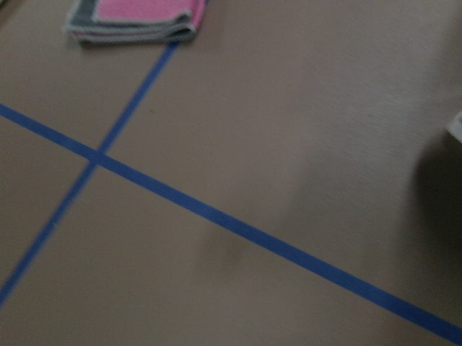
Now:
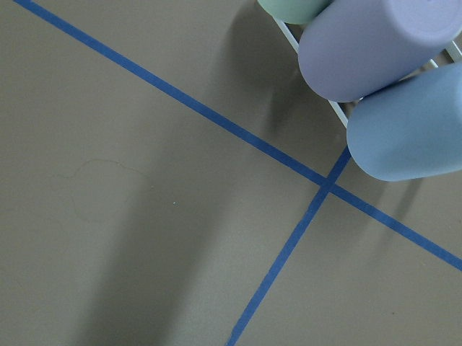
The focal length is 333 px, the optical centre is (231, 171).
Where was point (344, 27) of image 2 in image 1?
out of view
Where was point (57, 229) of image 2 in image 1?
out of view
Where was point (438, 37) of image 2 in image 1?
out of view
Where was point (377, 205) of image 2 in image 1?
out of view
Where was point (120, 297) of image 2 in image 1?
out of view
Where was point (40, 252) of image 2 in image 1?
out of view
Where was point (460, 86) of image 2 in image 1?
out of view
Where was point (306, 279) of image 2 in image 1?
out of view
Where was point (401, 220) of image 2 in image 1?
out of view
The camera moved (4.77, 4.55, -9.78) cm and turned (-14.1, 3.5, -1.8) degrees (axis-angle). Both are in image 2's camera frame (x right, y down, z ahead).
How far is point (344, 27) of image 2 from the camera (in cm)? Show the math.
Match in image 1: out of view, so can't triangulate
Estimated depth ~ 21.5 cm
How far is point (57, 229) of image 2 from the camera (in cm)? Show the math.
Match in image 1: out of view, so can't triangulate
Estimated depth ~ 35.0 cm
